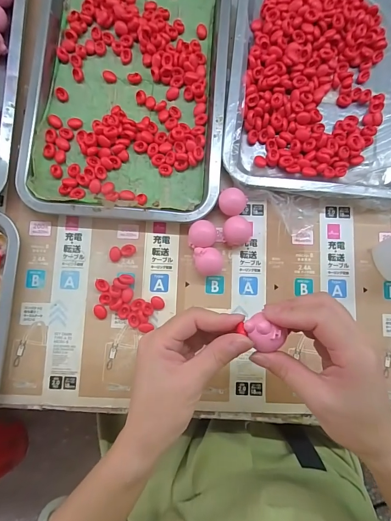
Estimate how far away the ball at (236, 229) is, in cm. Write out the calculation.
Edges: (237, 215), (237, 246)
Physical size ≈ 3.3 cm
Apparent size = 246 - 215 = 31 px
Focal length ≈ 320 px
Depth = focal length × physical size / apparent size = 320 × 3.3 / 31 = 34.1 cm
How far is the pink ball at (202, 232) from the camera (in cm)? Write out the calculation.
Edges: (188, 234), (216, 234)
Physical size ≈ 3.1 cm
Apparent size = 216 - 188 = 28 px
Depth = focal length × physical size / apparent size = 320 × 3.1 / 28 = 35.4 cm
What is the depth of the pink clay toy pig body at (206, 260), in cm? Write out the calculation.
Edges: (193, 261), (223, 261)
Physical size ≈ 3.1 cm
Apparent size = 223 - 193 = 30 px
Depth = focal length × physical size / apparent size = 320 × 3.1 / 30 = 33.1 cm
